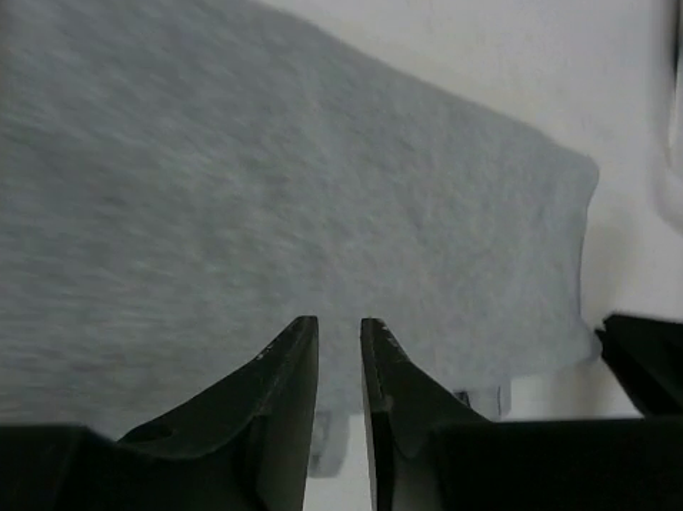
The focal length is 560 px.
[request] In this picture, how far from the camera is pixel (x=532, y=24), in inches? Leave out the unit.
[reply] 14.5
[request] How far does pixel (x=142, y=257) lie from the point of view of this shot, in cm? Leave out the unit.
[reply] 18.6
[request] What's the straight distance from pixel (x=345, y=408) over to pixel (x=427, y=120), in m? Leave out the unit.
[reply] 0.152
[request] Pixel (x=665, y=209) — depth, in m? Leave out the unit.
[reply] 0.567
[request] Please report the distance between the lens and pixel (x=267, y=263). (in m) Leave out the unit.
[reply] 0.221
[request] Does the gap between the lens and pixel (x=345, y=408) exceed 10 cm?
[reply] Yes
